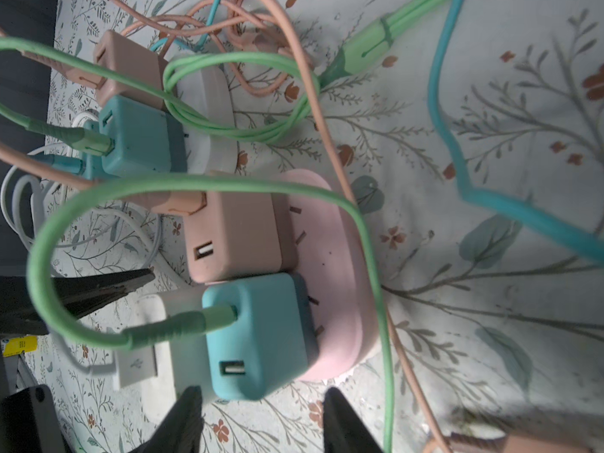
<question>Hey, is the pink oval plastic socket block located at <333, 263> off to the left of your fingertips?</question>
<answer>no</answer>
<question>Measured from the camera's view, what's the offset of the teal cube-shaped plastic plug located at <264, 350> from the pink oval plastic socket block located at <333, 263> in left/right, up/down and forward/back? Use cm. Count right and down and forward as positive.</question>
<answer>[-3.1, 2.7, -2.7]</answer>
